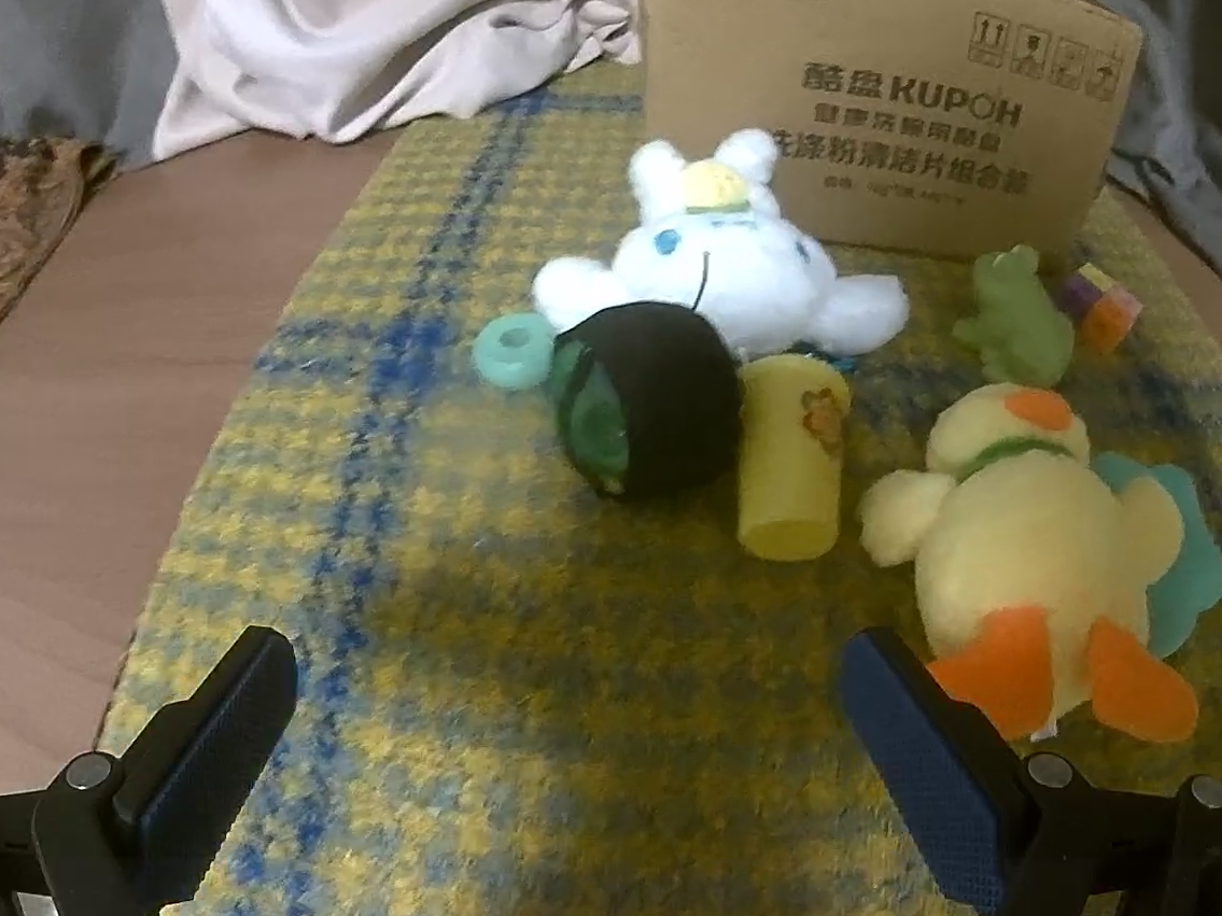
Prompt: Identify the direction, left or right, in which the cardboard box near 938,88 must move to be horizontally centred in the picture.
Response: Left

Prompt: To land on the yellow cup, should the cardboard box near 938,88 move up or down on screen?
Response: Down

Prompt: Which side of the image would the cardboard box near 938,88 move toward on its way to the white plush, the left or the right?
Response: Left

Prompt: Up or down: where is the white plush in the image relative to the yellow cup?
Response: Up

